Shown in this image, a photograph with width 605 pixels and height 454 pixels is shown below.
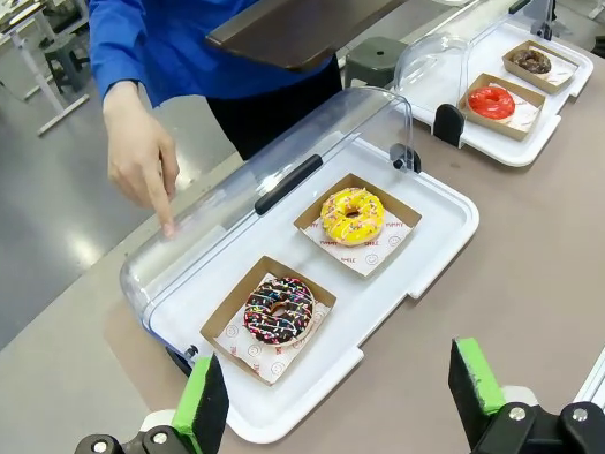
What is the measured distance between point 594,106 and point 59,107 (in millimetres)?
3277

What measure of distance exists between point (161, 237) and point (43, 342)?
169.3cm

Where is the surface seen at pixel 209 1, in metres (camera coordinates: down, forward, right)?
(-0.379, 0.622, -0.160)

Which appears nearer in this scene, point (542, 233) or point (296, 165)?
point (296, 165)

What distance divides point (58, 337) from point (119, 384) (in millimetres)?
448

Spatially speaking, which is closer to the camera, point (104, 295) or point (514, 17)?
point (514, 17)

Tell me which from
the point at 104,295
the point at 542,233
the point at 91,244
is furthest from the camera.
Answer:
the point at 91,244

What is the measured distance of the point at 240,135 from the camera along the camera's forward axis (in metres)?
0.912

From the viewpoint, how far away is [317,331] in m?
0.540

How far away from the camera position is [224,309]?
1.832 feet

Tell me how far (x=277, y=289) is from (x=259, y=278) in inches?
2.15

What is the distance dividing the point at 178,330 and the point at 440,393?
37.0 cm

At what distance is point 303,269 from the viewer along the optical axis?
0.600 m

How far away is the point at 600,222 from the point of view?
0.550 meters

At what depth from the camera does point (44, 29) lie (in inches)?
137.14

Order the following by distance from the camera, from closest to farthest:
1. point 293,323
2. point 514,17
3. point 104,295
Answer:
point 293,323 → point 514,17 → point 104,295

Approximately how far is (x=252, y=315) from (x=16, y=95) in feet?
13.734

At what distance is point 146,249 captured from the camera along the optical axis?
459mm

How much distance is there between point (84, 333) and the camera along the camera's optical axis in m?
1.660

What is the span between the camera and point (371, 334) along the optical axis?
0.528m

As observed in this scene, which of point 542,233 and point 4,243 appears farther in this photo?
point 4,243

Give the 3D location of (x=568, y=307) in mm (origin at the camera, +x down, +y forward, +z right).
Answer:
(112, 491, 370)

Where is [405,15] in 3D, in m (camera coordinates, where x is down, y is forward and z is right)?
(-1.528, 2.680, 0.726)
